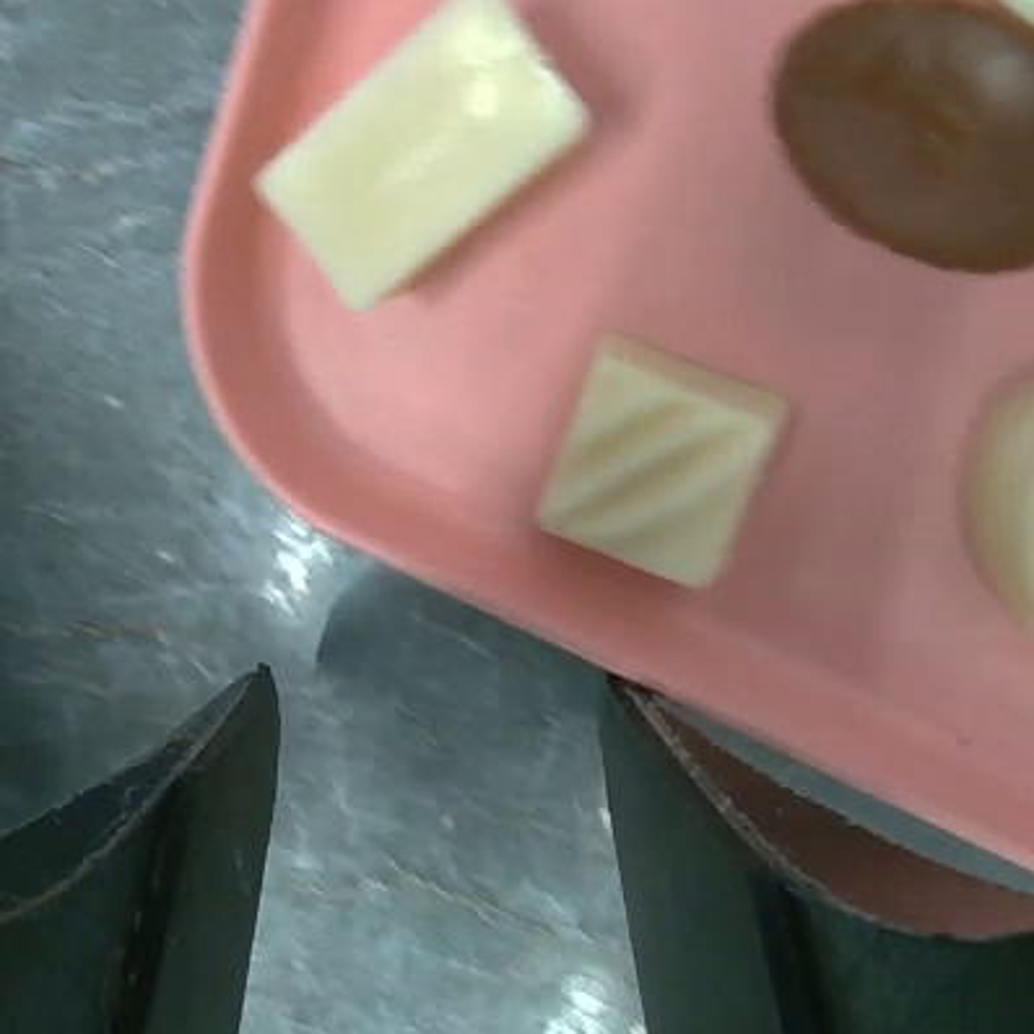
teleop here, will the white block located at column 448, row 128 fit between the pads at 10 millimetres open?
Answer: No.
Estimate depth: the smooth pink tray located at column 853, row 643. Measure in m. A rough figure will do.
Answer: 0.14 metres.
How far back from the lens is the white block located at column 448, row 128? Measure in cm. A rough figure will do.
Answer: 12 centimetres.
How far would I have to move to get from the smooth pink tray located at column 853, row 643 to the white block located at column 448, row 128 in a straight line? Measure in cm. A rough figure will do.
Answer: 8 centimetres.
